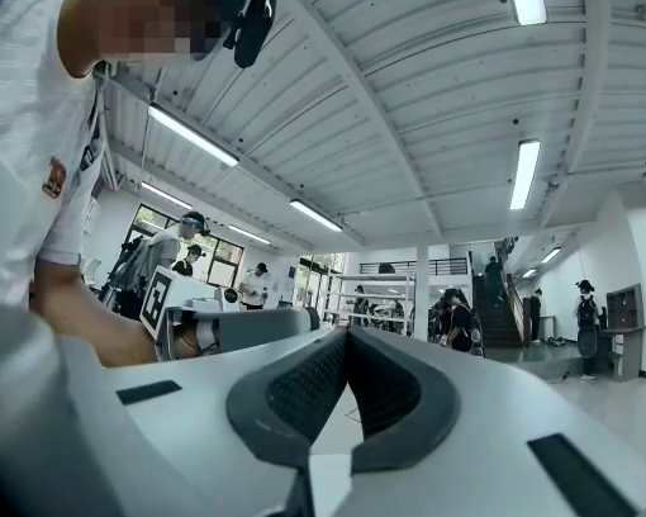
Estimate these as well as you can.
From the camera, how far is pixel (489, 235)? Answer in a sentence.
The depth of pixel (489, 235) is 130.4 inches.
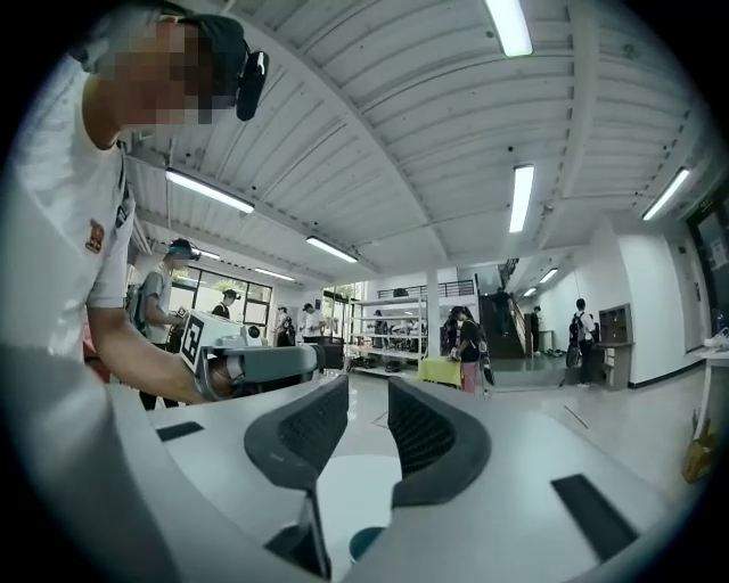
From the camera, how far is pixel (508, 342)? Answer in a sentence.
The depth of pixel (508, 342) is 222.4 inches.
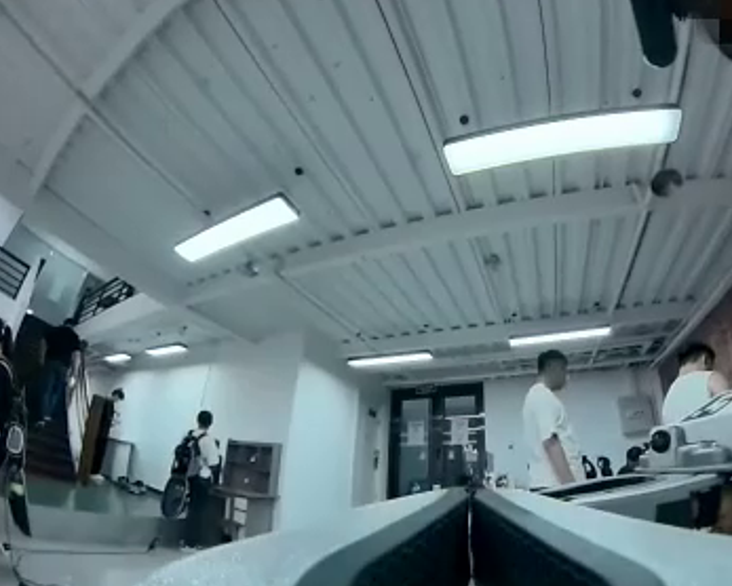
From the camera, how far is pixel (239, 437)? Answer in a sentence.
The depth of pixel (239, 437) is 175.5 inches.
